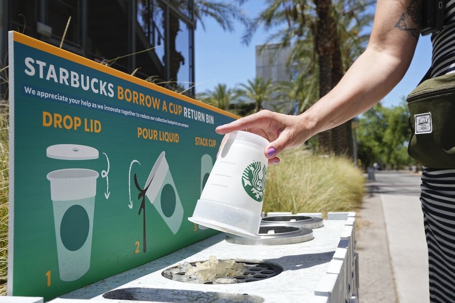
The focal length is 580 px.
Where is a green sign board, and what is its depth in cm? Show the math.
Pixel: (97, 169)
Opposite edges: (91, 282), (105, 66)
Span in the image = sqrt((105 - 91)**2 + (282 - 66)**2) = 216 px
True span ~ 34.6 cm
Distance = focal length * true span / span in the image = 580 * 34.6 / 216 = 92.9 cm
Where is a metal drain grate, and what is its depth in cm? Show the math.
Pixel: (249, 274)
Opposite edges: (161, 274), (281, 270)
Span in the image = sqrt((281 - 161)**2 + (274 - 270)**2) = 120 px
True span ~ 20.9 cm
Distance = focal length * true span / span in the image = 580 * 20.9 / 120 = 101.0 cm
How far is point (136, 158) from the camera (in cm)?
103.4
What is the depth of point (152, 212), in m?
1.08
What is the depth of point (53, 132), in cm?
85.9
